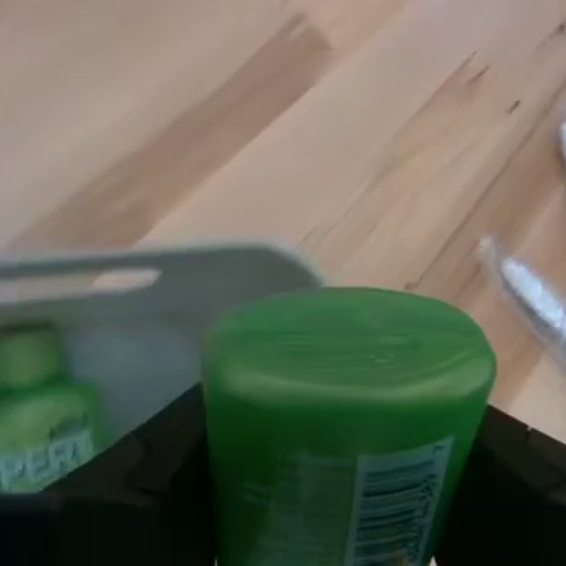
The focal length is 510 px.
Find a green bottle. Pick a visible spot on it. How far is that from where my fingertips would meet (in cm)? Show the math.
Where the fingertips would meet: at (319, 377), depth ≈ 11.0 cm
Green bottle: at (346, 423), depth ≈ 6.1 cm
Ahead = object depth - fingertip depth = 6.1 - 11.0 = -4.9 cm
Right of the fingertips ≈ -0.1 cm
Down from the fingertips ≈ -0.3 cm
Distance = √(ahead² + right² + down²) = √((-4.9)² + (-0.1)² + (-0.3)²) = 4.9 cm
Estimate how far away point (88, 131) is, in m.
0.19
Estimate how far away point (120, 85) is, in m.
0.20
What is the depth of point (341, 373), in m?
0.06
